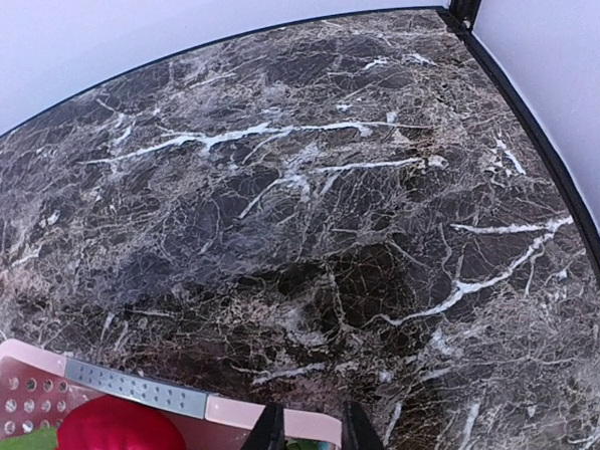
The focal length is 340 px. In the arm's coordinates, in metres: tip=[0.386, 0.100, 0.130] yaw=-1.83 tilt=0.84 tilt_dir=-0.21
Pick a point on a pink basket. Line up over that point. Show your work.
Pink basket: pixel (45, 384)
Going straight down, the gripper lands at: (318, 406)
Offset right in the picture ≈ -0.176 m
Offset up in the picture ≈ -0.011 m, after correcting for the viewing angle (in raw pixels, the point is above the landing spot)
Picture right, in the arm's axes = (cos(yaw), sin(yaw)) = (cos(-1.83), sin(-1.83)) = (-0.256, -0.967)
Picture up, in the arm's axes = (-sin(yaw), cos(yaw)) = (0.967, -0.256)
Move = offset right × picture right + offset up × picture up = -0.176 × (-0.256, -0.967) + (-0.011) × (0.967, -0.256) = (0.034, 0.173) m
Target = tip + move = (0.386, 0.100) + (0.034, 0.173) = (0.420, 0.273) m
Length of the move = √(0.034² + 0.173²) = 0.176 m
Lined up before moving (within 0.02 m)? 0.176 ≥ 0.02, so no
